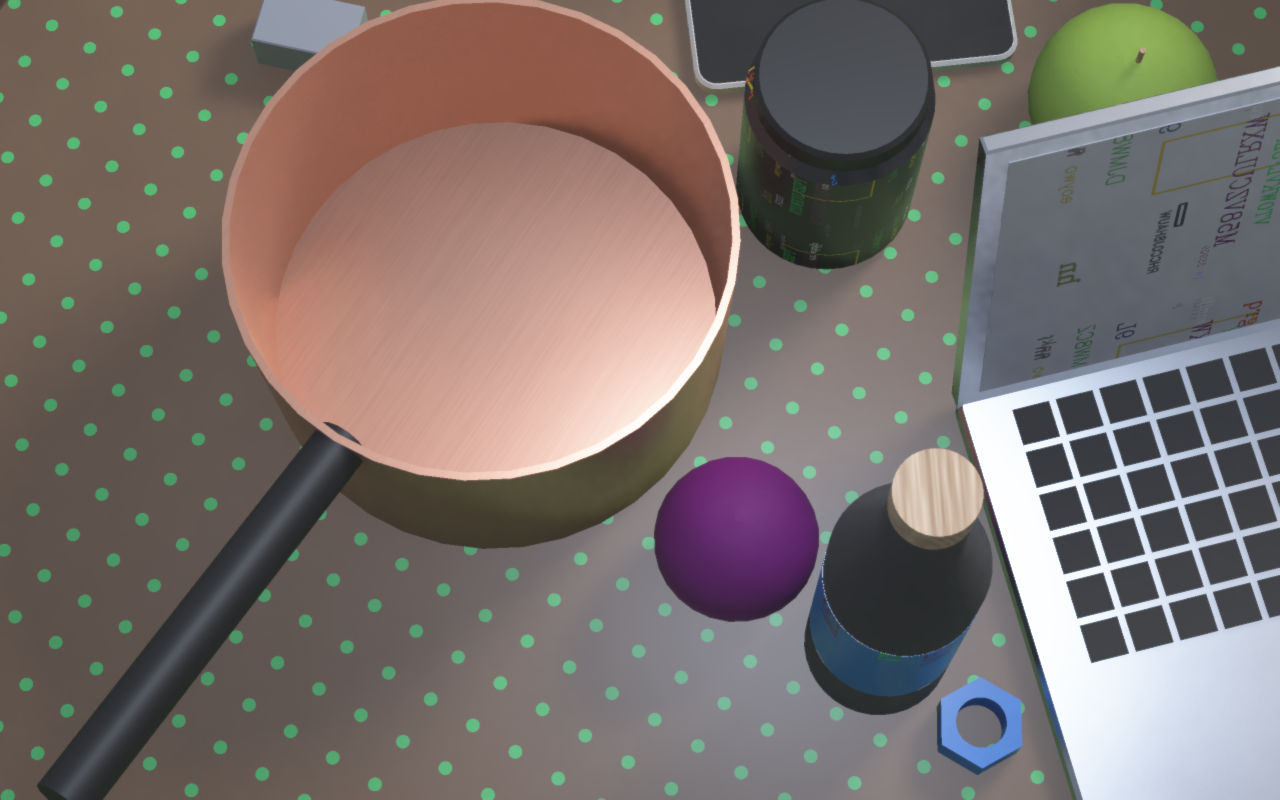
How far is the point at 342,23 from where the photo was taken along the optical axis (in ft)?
3.721

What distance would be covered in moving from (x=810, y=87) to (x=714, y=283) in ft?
0.392

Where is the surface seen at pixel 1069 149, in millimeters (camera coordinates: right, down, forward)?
(155, -90, 943)

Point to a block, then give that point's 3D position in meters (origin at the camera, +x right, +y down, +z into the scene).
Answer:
(301, 29), at (-0.146, -0.160, 1.133)

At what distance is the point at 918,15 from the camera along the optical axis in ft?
3.785

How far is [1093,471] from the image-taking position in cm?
108.6

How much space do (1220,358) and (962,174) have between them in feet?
0.450

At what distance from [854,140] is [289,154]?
232 mm

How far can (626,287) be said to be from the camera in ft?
3.674

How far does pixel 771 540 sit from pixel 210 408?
25.3 cm

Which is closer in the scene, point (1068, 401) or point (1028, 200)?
point (1028, 200)

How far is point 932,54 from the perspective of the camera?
1148mm

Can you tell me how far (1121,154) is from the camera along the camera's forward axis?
95.4 cm

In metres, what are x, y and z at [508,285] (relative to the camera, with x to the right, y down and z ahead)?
(-0.056, -0.049, 1.120)

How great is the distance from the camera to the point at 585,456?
0.981m

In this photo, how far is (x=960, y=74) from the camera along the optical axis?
45.44 inches

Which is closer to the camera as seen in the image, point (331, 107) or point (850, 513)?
point (850, 513)

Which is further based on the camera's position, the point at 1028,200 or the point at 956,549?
the point at 1028,200

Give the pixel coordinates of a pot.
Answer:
(456, 304)
